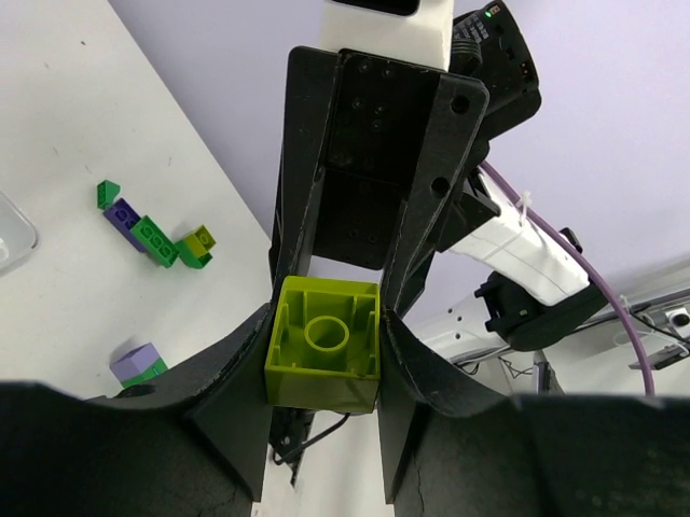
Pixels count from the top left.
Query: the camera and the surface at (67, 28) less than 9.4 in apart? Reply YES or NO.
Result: NO
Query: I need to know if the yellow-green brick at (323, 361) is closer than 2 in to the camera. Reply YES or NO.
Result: NO
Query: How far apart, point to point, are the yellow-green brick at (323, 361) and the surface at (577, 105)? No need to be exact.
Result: 27 in
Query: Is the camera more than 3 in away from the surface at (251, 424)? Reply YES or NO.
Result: YES
